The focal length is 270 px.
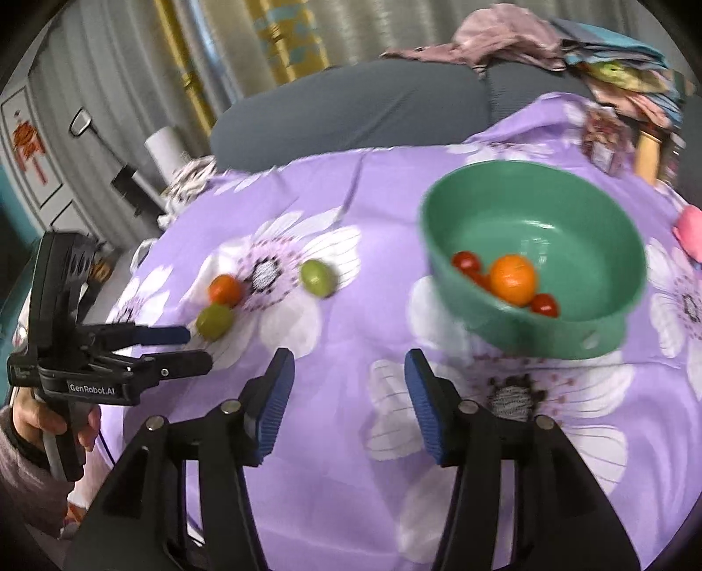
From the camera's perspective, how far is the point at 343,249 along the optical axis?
0.285m

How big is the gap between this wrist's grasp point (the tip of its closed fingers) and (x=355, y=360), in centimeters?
8.0

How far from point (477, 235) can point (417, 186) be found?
14.8 cm

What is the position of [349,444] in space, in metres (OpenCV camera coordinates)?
(-0.002, 0.105, 0.159)

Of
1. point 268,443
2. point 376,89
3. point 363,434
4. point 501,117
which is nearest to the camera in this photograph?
point 268,443

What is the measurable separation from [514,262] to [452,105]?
46.0 cm

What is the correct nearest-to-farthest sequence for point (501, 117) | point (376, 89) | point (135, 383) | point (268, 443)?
1. point (268, 443)
2. point (135, 383)
3. point (501, 117)
4. point (376, 89)

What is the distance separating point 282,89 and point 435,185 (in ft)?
1.999

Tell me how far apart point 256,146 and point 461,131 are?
51.5cm

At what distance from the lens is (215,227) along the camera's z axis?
45.5 centimetres

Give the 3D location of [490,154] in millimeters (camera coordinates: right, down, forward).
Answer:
(236, -227, 376)

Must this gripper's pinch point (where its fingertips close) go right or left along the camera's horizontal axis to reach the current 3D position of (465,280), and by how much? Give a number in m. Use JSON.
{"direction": "right", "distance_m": 0.065}

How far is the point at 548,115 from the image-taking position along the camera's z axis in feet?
1.131

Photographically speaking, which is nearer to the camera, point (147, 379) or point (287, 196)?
point (147, 379)

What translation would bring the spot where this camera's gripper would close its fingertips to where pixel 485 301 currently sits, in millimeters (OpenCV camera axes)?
(73, -29, 7)

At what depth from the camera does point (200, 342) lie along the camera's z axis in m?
0.262

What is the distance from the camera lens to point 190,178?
68.6 centimetres

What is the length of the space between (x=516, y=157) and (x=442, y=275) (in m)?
0.346

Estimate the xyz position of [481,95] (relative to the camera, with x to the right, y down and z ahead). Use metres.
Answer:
(0.277, -0.409, 0.420)

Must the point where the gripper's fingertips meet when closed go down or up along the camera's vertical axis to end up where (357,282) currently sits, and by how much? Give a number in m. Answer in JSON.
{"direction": "up", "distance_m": 0.041}

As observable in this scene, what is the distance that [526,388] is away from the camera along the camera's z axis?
0.151 meters

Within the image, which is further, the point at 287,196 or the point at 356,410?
the point at 287,196

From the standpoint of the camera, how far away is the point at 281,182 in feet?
1.613

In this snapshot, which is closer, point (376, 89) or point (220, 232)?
point (220, 232)

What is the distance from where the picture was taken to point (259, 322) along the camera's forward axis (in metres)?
0.275

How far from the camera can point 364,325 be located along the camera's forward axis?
224 mm

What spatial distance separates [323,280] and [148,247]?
74.0cm
